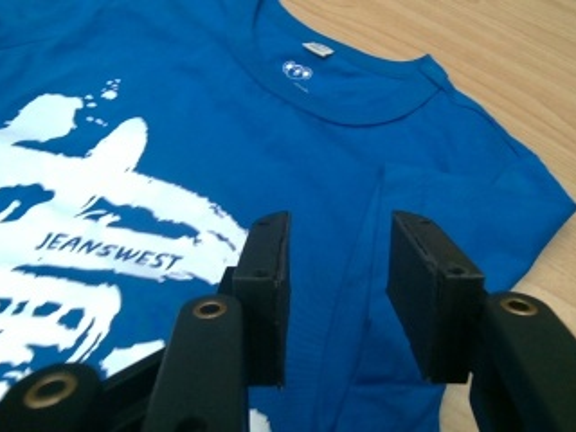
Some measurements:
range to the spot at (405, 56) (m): 0.229
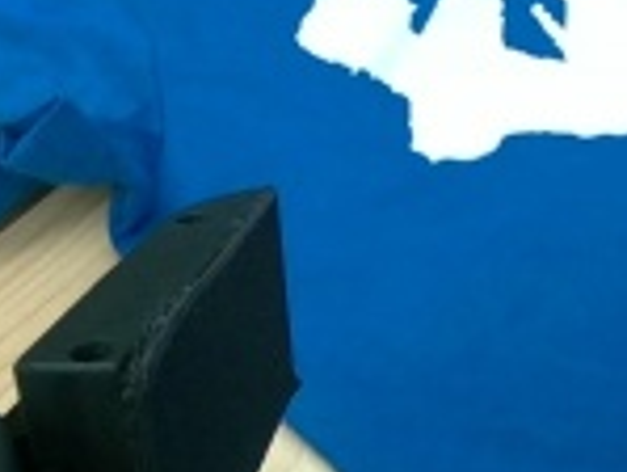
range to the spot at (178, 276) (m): 0.089
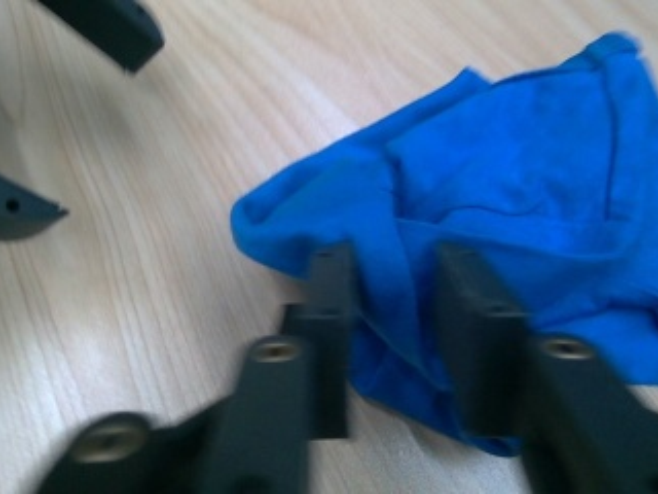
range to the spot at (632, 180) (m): 0.102
